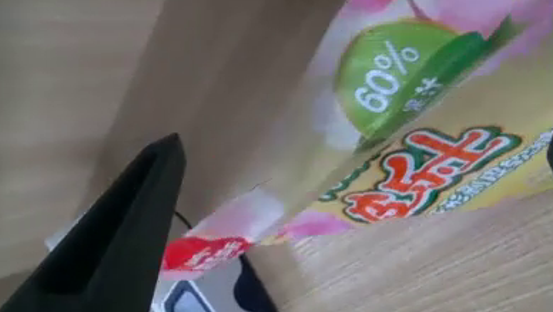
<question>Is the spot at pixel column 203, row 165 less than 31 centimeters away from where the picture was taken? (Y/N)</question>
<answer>N.</answer>
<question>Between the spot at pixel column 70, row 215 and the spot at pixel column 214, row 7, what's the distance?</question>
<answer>Around 453 millimeters, point to point.</answer>
